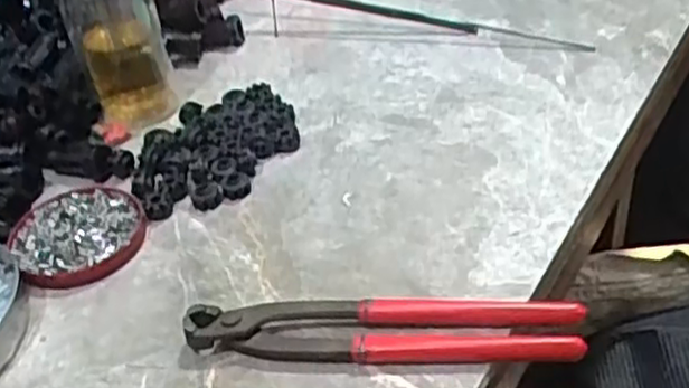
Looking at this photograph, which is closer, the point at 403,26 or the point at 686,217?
the point at 403,26

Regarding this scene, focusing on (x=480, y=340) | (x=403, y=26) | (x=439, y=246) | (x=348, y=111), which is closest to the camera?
(x=480, y=340)

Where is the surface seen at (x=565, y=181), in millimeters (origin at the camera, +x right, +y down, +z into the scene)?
(136, -8, 492)

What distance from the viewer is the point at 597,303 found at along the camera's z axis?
66.0 cm

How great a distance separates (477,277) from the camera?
439mm

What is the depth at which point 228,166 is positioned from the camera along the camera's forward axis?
21.02 inches

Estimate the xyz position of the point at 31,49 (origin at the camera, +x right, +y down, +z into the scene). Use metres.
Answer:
(-0.243, -0.112, 0.629)

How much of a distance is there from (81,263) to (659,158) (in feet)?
1.687

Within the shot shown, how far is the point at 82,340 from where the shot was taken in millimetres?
440

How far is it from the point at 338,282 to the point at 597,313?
312mm

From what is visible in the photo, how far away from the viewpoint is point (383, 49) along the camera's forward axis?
0.643 m

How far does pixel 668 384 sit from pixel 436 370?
0.268m

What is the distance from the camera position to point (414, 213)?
49.0 cm

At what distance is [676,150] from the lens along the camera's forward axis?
726 mm

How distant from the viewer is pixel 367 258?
461 mm

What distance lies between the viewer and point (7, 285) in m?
0.462

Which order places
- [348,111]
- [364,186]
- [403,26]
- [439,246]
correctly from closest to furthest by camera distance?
[439,246] < [364,186] < [348,111] < [403,26]

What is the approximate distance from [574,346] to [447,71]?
0.276 metres

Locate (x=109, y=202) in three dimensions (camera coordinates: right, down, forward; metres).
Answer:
(-0.152, 0.006, 0.520)

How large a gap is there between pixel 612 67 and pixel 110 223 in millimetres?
365

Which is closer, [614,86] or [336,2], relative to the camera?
[614,86]

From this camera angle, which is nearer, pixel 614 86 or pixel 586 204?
pixel 586 204

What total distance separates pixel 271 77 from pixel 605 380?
13.66 inches
